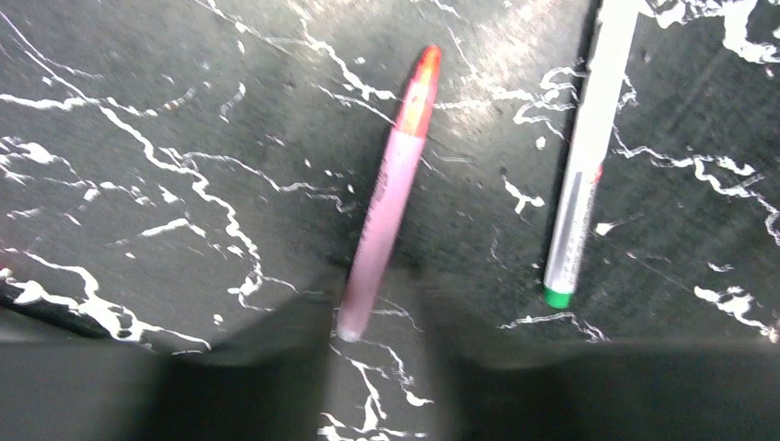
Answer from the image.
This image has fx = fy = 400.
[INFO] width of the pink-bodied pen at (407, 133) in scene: 0.011 metres
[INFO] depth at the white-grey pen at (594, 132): 0.125 metres
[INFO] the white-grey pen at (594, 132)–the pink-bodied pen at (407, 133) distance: 0.060 metres
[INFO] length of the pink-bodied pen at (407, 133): 0.105 metres
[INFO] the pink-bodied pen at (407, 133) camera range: 0.121 metres
